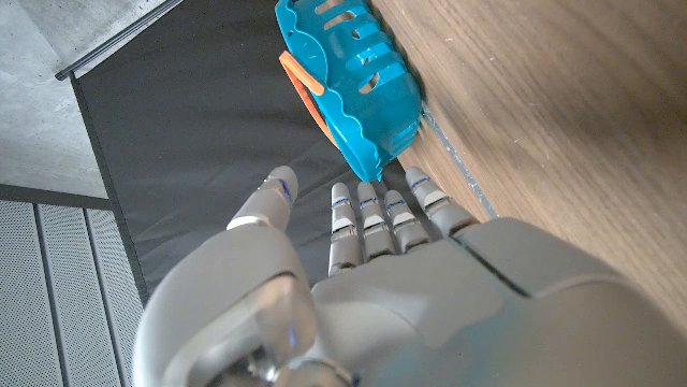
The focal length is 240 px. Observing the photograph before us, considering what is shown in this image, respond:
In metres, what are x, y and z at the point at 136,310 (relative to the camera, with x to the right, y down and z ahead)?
(-1.072, 0.538, 1.270)

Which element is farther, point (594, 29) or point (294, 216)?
point (294, 216)

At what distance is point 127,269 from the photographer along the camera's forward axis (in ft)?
4.362

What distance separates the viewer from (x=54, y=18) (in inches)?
30.15

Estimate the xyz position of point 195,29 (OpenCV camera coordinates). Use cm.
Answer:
(-44.5, -48.9, 74.6)

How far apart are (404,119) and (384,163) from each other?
5.3 centimetres

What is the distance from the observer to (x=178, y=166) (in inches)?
28.08

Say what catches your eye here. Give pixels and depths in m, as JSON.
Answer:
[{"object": "basket", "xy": [354, 91], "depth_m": 0.240}]

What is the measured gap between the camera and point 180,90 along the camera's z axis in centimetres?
73.4

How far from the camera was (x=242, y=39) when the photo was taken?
0.705 m

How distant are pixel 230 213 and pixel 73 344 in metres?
1.069

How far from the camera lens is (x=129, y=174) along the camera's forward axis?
752mm

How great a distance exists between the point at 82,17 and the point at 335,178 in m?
0.993

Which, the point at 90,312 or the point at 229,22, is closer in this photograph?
the point at 229,22

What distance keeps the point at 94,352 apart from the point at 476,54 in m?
1.660

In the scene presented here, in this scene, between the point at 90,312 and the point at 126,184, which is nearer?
the point at 126,184

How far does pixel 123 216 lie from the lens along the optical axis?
745 mm

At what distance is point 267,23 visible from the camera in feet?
2.273
